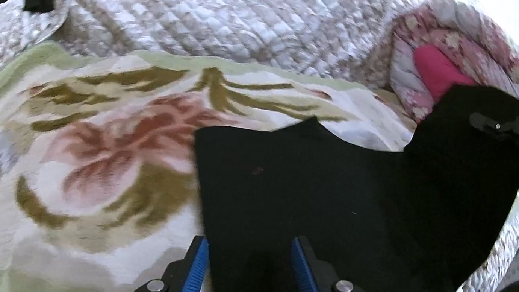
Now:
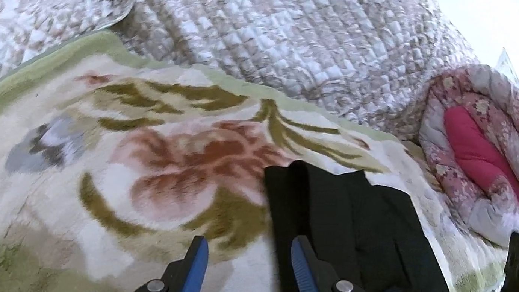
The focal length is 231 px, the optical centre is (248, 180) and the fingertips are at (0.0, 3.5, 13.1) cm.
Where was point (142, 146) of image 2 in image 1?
[74, 140]
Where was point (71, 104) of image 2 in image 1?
[11, 118]
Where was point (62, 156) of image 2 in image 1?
out of view
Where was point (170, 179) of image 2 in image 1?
[99, 165]
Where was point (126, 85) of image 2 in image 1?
[58, 87]
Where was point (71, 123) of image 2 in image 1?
[10, 135]
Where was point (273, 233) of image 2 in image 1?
[201, 201]
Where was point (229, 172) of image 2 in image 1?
[153, 145]
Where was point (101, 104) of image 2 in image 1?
[35, 109]
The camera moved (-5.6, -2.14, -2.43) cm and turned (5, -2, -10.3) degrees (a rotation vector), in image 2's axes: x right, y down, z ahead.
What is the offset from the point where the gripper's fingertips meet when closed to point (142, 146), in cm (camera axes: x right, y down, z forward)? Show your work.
Same point in image 1: (74, 140)
Lens distortion: too large to triangulate
Depth by eye ≈ 22.8 cm
Right of the camera ≈ -11.4 cm
Down from the camera ≈ -3.6 cm
Offset = (right, down, depth) − fingertips = (-11.4, -3.6, 22.8) − (0.0, 3.5, 13.1) = (-11.4, -7.1, 9.7) cm
Between the fingers? no
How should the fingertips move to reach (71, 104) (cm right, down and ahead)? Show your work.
Same point in image 1: (11, 118)
Lens distortion: too large to triangulate
Depth by eye ≈ 19.0 cm
Right of the camera ≈ -19.6 cm
Down from the camera ≈ -8.4 cm
Offset = (right, down, depth) − fingertips = (-19.6, -8.4, 19.0) − (0.0, 3.5, 13.1) = (-19.6, -11.9, 5.9) cm
Between the fingers? no
